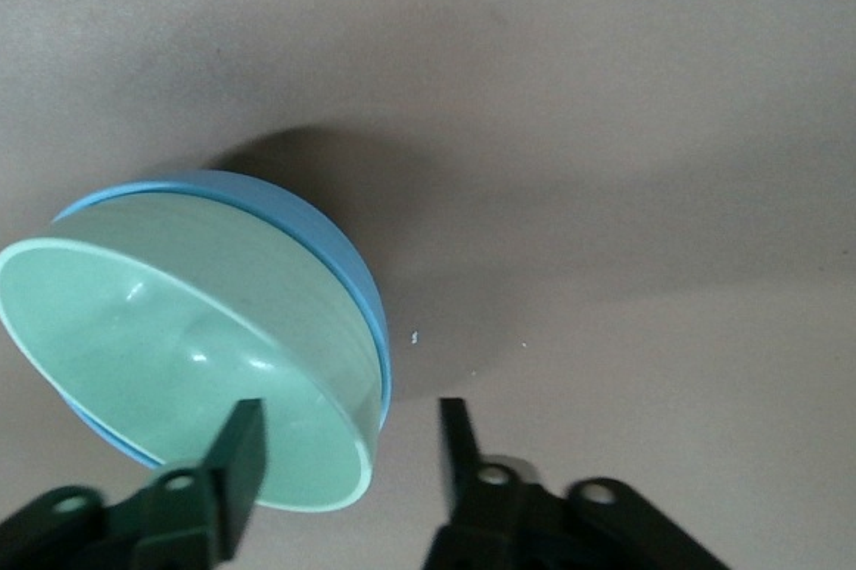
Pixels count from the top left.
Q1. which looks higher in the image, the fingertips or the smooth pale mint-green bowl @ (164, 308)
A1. the smooth pale mint-green bowl @ (164, 308)

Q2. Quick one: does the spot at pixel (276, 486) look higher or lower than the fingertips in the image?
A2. lower

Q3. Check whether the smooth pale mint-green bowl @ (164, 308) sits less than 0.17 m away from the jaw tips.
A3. yes

